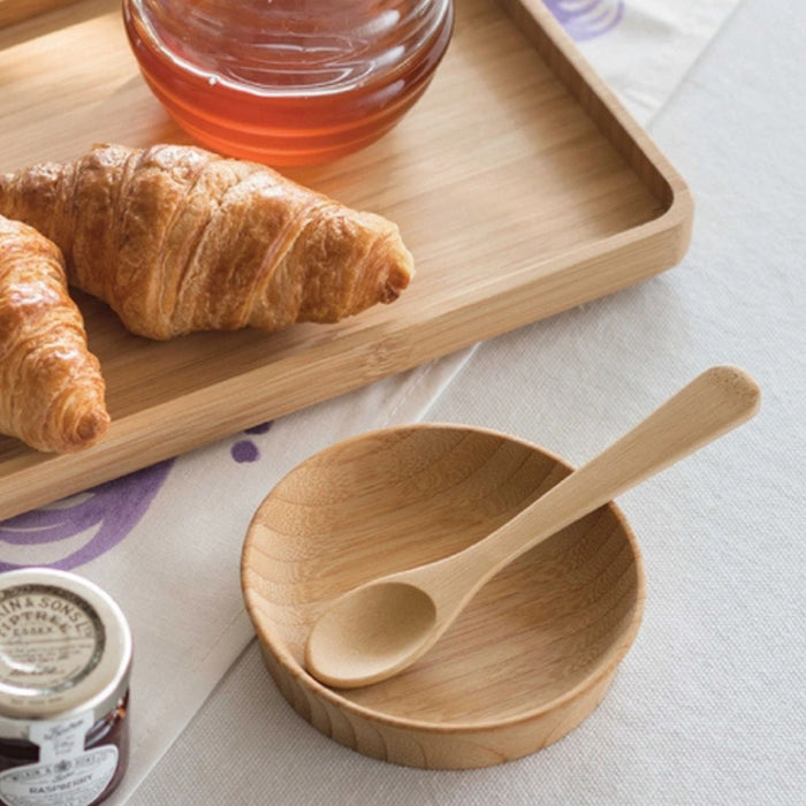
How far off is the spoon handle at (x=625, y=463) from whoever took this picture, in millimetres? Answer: 771 millimetres or so.
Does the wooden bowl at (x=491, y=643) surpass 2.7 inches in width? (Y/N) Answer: Y
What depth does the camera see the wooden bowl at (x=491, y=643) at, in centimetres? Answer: About 76.6 centimetres from the camera.
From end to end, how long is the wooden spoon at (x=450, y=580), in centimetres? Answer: 15.4 centimetres.
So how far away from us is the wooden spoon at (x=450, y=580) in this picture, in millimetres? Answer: About 761 millimetres.
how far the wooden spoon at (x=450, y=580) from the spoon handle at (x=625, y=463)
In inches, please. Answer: I get 2.5 inches.
